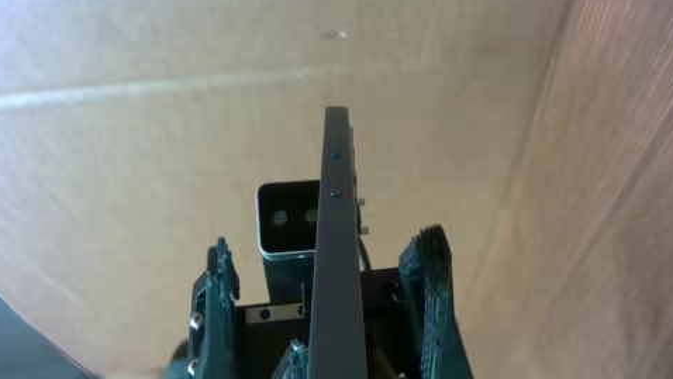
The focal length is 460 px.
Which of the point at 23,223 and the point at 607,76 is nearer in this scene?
the point at 607,76

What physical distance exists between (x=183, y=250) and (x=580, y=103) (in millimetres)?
540

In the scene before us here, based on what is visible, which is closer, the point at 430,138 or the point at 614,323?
the point at 614,323

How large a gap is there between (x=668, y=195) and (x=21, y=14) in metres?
0.549

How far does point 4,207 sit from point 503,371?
750 mm

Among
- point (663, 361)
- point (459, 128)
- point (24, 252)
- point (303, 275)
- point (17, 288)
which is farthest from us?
point (17, 288)

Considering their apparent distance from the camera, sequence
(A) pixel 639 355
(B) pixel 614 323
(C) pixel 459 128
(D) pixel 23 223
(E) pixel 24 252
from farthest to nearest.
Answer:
(E) pixel 24 252 → (D) pixel 23 223 → (C) pixel 459 128 → (B) pixel 614 323 → (A) pixel 639 355

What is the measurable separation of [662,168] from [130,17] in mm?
459

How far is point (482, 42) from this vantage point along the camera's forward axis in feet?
1.525

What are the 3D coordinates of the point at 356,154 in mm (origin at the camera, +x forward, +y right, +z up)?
(563, 25, 43)

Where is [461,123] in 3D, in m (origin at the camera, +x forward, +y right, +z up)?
(0.542, 0.148, 0.078)

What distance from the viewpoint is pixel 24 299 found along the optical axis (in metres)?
0.716

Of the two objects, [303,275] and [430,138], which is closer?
[303,275]

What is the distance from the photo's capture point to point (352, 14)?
1.409ft

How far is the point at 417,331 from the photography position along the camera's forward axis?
0.682ft

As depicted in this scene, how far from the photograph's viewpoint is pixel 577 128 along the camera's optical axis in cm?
44.8

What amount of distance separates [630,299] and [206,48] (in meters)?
0.453

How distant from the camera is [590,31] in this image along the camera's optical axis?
41.1cm

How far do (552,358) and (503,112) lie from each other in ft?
1.023

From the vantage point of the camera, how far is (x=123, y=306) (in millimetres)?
762

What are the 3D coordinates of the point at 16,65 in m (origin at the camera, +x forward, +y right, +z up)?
(0.432, -0.297, 0.115)

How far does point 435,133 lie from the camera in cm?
54.9

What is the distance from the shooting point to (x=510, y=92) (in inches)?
20.23
